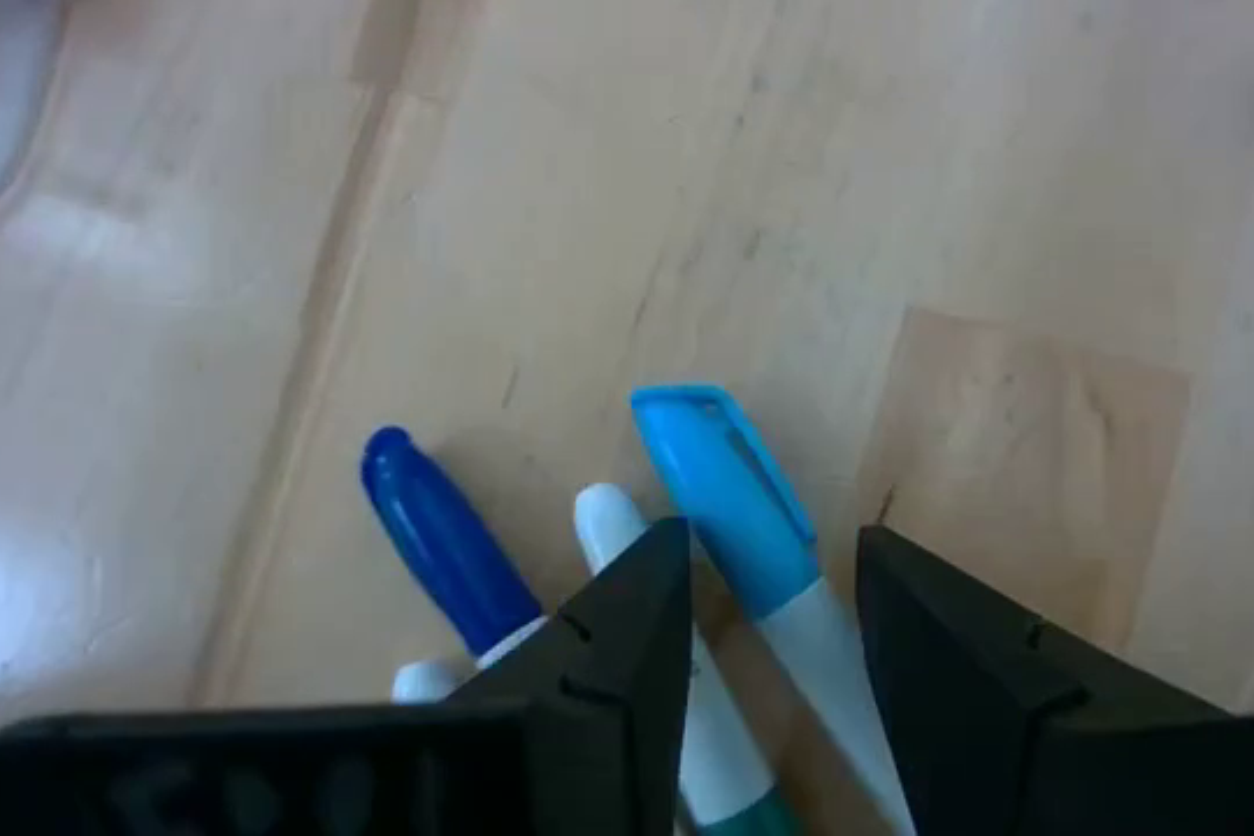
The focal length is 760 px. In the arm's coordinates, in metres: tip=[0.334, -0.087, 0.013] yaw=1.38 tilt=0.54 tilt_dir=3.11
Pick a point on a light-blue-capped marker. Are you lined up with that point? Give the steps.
Light-blue-capped marker: at (723, 484)
Going straight down, the gripper lands at: (782, 556)
Gap right in the image ~ -0.008 m
Gap up in the image ~ 0.010 m
Image right, in the arm's axes = (cos(yaw), sin(yaw)) = (cos(1.38), sin(1.38)) = (0.190, 0.982)
Image up, in the arm's axes = (-sin(yaw), cos(yaw)) = (-0.982, 0.190)
Move = gap right * image right + gap up * image up = -0.008 * (0.190, 0.982) + 0.010 * (-0.982, 0.190) = (-0.011, -0.006) m
New position = tip + move = (0.334, -0.087) + (-0.011, -0.006) = (0.323, -0.093) m
Distance to move = sqrt((-0.011)**2 + (-0.006)**2) = 0.013 m
Lined up (within 0.02 m)? 0.013 < 0.02, so yes
